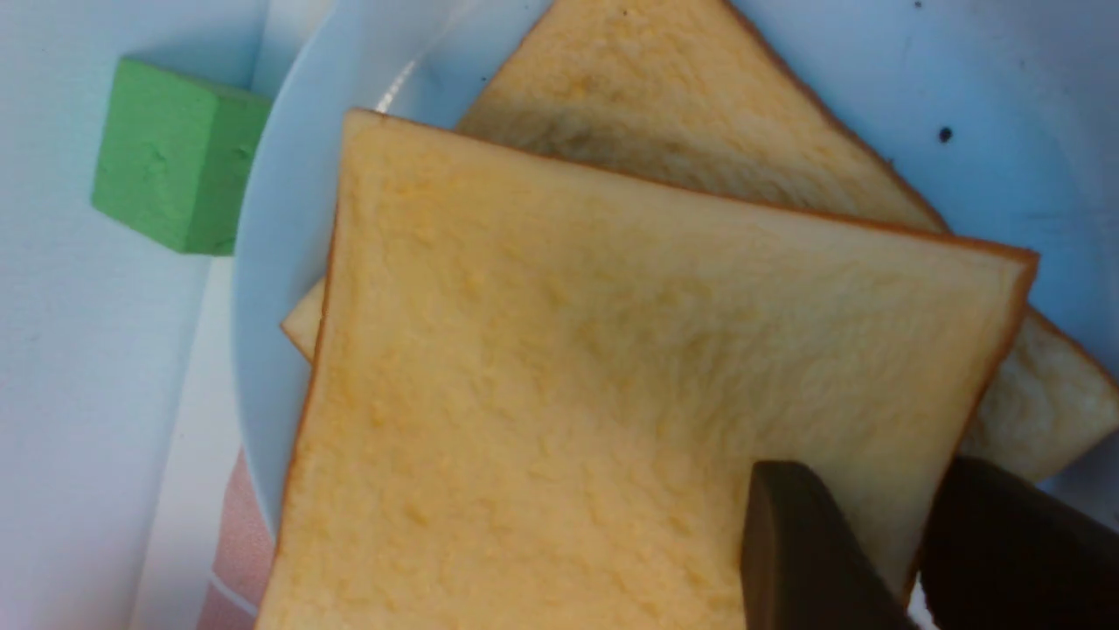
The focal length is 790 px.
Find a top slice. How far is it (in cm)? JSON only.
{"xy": [611, 367], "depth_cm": 12.5}
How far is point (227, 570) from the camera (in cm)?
22.4
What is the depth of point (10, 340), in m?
0.200
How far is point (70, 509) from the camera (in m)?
0.231
